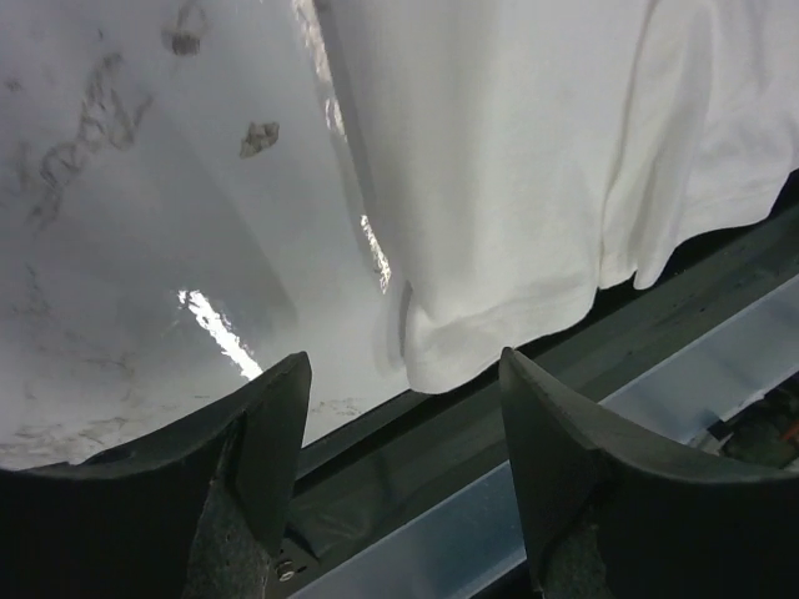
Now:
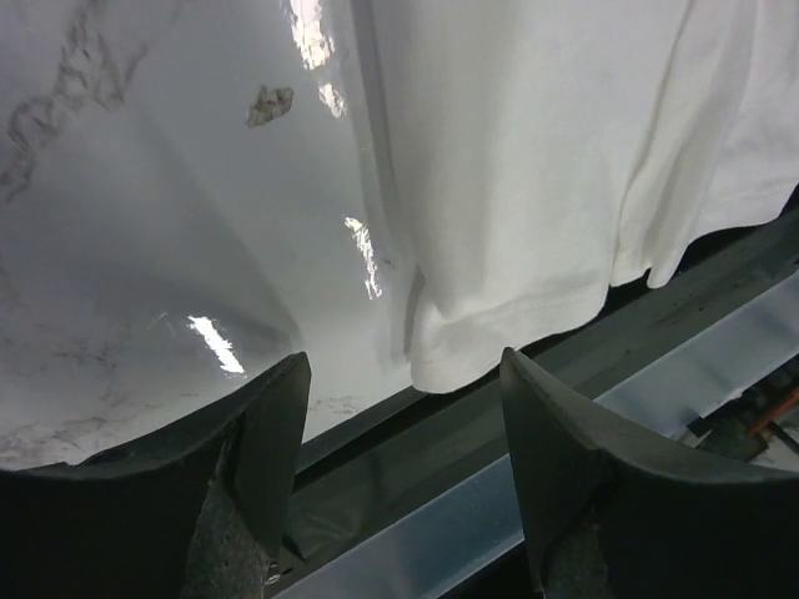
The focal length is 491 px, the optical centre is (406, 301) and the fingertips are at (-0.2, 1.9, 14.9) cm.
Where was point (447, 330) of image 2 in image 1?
[438, 333]
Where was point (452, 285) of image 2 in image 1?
[438, 291]
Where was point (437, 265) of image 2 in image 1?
[421, 274]
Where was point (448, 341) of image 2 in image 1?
[440, 344]
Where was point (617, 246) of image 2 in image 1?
[602, 250]
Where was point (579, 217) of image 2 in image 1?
[557, 225]
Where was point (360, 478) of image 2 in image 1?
[366, 479]
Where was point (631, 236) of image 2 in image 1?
[614, 240]
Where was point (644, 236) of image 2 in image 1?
[628, 240]
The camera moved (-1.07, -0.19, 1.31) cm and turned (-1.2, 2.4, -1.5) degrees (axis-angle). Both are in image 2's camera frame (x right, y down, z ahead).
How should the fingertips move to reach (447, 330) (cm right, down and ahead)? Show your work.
Same point in image 1: (438, 333)
Lens distortion: small
Corrected for the turn = (438, 333) rotated by (1.2, -2.4, 1.5) degrees = (417, 323)
Disparity in x = 417 - 447 = -30 px
Pixels from centre = 417 - 406 = 11 px
Depth = (focal length · move right - pixels from centre · move ahead) / disparity = (491 · (-1.07) - 11 · 1.31) / (-30) = (-525.37 - 14.41) / (-30) = -539.78 / (-30) = 18.0 cm
Right of the camera = (x - centre x) · depth / focal length = (447 - 406) · 18.0 / 491 = 1.5 cm
Down from the camera = (y - centre y) · depth / focal length = (330 - 301) · 18.0 / 491 = 1.1 cm
From the fingertips = (right, down, depth) - fingertips = (1.5, 1.1, 18.0) - (-0.2, 1.9, 14.9) = (1.7, -0.8, 3.1) cm
Would closing now pinch that exact spot? no
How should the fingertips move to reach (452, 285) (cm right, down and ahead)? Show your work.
Same point in image 1: (438, 291)
Lens distortion: small
Corrected for the turn = (438, 291) rotated by (1.2, -2.4, 1.5) degrees = (418, 281)
Disparity in x = 418 - 452 = -34 px
Pixels from centre = 418 - 406 = 12 px
Depth = (focal length · move right - pixels from centre · move ahead) / disparity = (491 · (-1.07) - 12 · 1.31) / (-34) = (-525.37 - 15.72) / (-34) = -541.09 / (-34) = 15.9 cm
Right of the camera = (x - centre x) · depth / focal length = (452 - 406) · 15.9 / 491 = 1.5 cm
Down from the camera = (y - centre y) · depth / focal length = (285 - 301) · 15.9 / 491 = -0.5 cm
From the fingertips = (right, down, depth) - fingertips = (1.5, -0.5, 15.9) - (-0.2, 1.9, 14.9) = (1.7, -2.4, 1.0) cm
Would closing now pinch that exact spot? no
